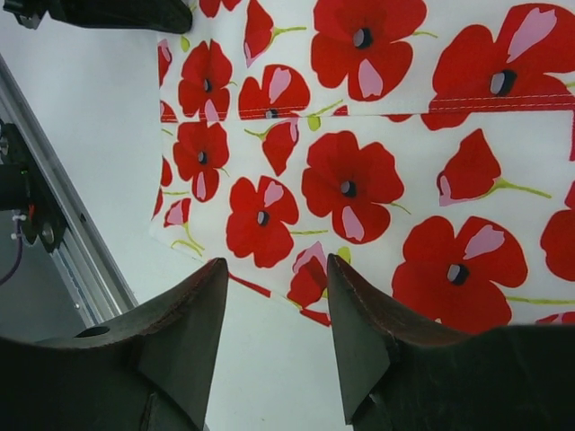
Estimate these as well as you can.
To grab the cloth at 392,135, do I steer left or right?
right
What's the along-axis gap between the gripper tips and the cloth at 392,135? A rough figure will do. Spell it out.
seven centimetres
